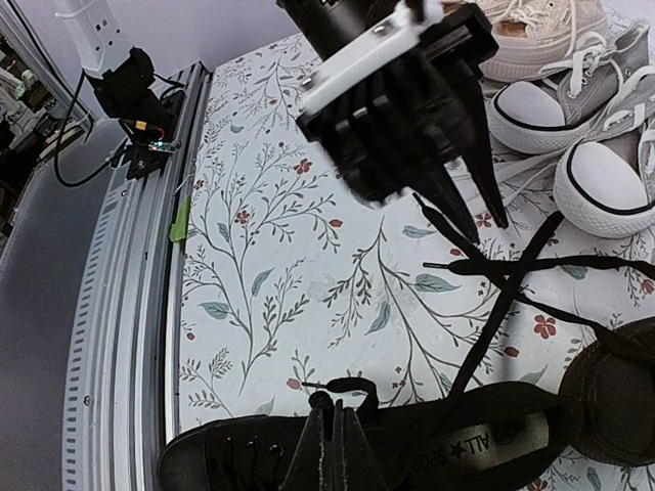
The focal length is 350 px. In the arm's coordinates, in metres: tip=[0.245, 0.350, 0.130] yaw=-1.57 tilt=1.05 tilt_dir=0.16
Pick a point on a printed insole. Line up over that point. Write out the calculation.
Printed insole: pixel (474, 449)
Spot straight below the gripper: (373, 430)
Offset right in the picture ≈ 0.050 m
Offset up in the picture ≈ -0.016 m
Picture right, in the arm's axes = (cos(yaw), sin(yaw)) = (cos(-1.57), sin(-1.57)) = (0.001, -1.000)
Picture up, in the arm's axes = (-sin(yaw), cos(yaw)) = (1.000, 0.001)
Move = offset right × picture right + offset up × picture up = 0.050 × (0.001, -1.000) + (-0.016) × (1.000, 0.001) = (-0.016, -0.050) m
Goal = tip + move = (0.245, 0.350) + (-0.016, -0.050) = (0.229, 0.300) m
Distance to move = √((-0.016)² + (-0.050)²) = 0.052 m
Lined up before moving (within 0.02 m)? 0.052 ≥ 0.02, so no
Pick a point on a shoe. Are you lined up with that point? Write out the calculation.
Shoe: pixel (539, 117)
Spot straight below the gripper: (373, 430)
Offset right in the picture ≈ 0.158 m
Offset up in the picture ≈ 0.206 m
Picture right, in the arm's axes = (cos(yaw), sin(yaw)) = (cos(-1.57), sin(-1.57)) = (0.001, -1.000)
Picture up, in the arm's axes = (-sin(yaw), cos(yaw)) = (1.000, 0.001)
Move = offset right × picture right + offset up × picture up = 0.158 × (0.001, -1.000) + 0.206 × (1.000, 0.001) = (0.206, -0.158) m
Goal = tip + move = (0.245, 0.350) + (0.206, -0.158) = (0.451, 0.192) m
Distance to move = √(0.206² + (-0.158)²) = 0.260 m
Lined up (within 0.02 m)? 0.260 ≥ 0.02, so no
